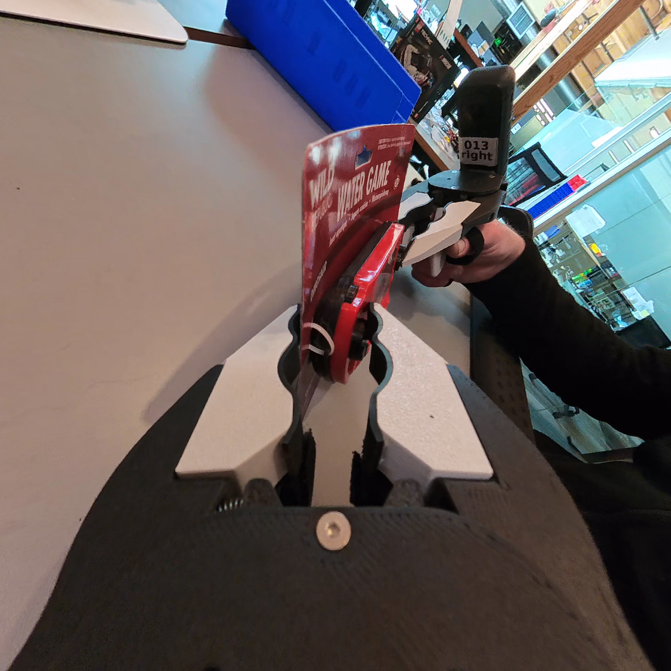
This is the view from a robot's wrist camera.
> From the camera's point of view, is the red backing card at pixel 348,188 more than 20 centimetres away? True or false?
false
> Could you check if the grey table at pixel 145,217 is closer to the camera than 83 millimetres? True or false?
false
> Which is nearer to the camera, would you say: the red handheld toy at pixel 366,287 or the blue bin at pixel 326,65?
the red handheld toy
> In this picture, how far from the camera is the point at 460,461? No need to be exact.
around 6 centimetres
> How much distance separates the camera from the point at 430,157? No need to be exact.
around 147 centimetres
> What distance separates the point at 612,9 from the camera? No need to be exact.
around 244 centimetres
